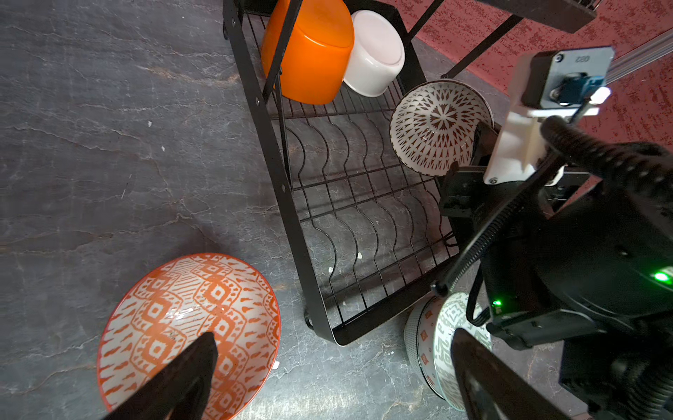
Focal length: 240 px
depth of point [183, 188]
A. 38.5cm B. 25.7cm C. 57.6cm
-> B
Of point [410, 74] and point [456, 92], which lies nearer to the camera?
A. point [410, 74] B. point [456, 92]
-> B
How much distance lies between point [299, 260] and point [183, 188], point to point?
A. 14.7cm B. 7.2cm C. 29.9cm D. 61.0cm
-> A
